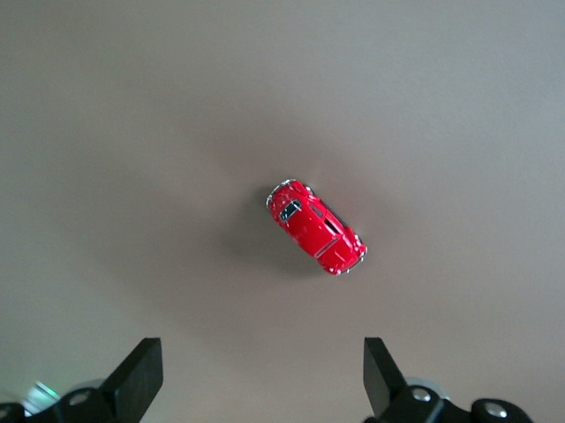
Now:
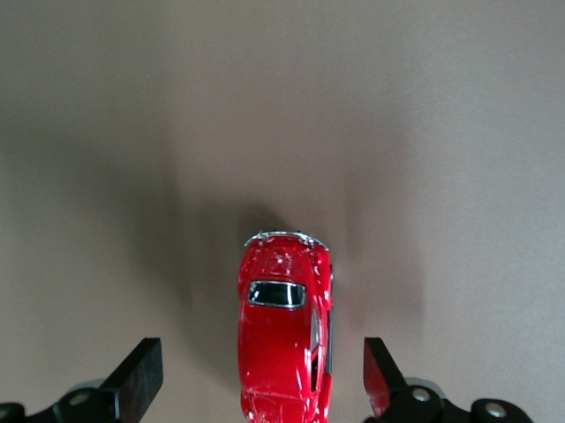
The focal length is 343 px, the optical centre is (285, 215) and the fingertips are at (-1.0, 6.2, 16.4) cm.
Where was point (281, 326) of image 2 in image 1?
[302, 218]
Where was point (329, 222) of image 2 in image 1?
[289, 170]
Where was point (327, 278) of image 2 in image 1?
[304, 188]
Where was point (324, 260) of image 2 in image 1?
[297, 183]
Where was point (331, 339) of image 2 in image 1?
[336, 211]
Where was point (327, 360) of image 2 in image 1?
[341, 220]
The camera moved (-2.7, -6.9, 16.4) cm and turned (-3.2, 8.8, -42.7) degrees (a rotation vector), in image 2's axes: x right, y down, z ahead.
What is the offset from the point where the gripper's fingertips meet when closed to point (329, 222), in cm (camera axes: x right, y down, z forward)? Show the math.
Same point in image 1: (289, 170)
Lens distortion: small
Corrected for the turn = (289, 170) rotated by (3.2, -8.8, 42.7) degrees = (277, 148)
Disparity in y = 148 - 222 = -74 px
Pixels from centre = 148 - 215 = -67 px
Depth = (focal length × move down - pixels from centre × move ahead) / disparity = (343 × (-6.9) - (-67) × 16.4) / (-74) = (-2366.7 - (-1098.8)) / (-74) = -1267.9 / (-74) = 17.1 cm
Right of the camera = (x - centre x) × depth / focal length = (329 - 285) × 17.1 / 343 = 2.2 cm
Down from the camera = (y - centre y) × depth / focal length = (222 - 215) × 17.1 / 343 = 0.3 cm
Offset = (right, down, depth) - fingertips = (2.2, 0.3, 17.1) - (-1.0, 6.2, 16.4) = (3.2, -5.9, 0.7) cm
Between the fingers? no
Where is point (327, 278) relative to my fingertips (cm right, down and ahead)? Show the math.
Same point in image 1: (304, 188)
Lens distortion: small
Corrected for the turn = (304, 188) rotated by (3.2, -8.8, 42.7) degrees = (276, 172)
Disparity in y = 172 - 278 = -106 px
Pixels from centre = 172 - 215 = -43 px
Depth = (focal length × move down - pixels from centre × move ahead) / disparity = (343 × (-6.9) - (-43) × 16.4) / (-106) = (-2366.7 - (-705.2)) / (-106) = -1661.5 / (-106) = 15.7 cm
Right of the camera = (x - centre x) × depth / focal length = (327 - 285) × 15.7 / 343 = 1.9 cm
Down from the camera = (y - centre y) × depth / focal length = (278 - 215) × 15.7 / 343 = 2.9 cm
Offset = (right, down, depth) - fingertips = (1.9, 2.9, 15.7) - (-1.0, 6.2, 16.4) = (2.9, -3.3, -0.7) cm
Between the fingers? no
